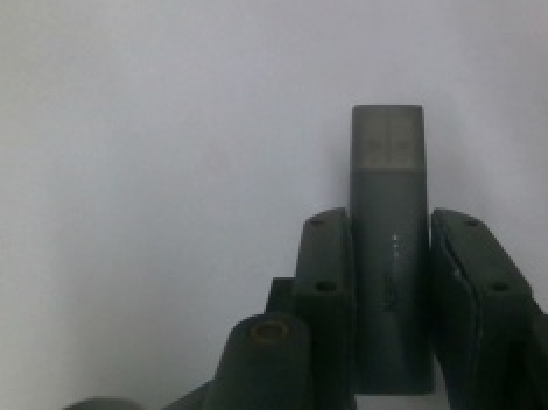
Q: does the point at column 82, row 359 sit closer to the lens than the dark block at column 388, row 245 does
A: nope
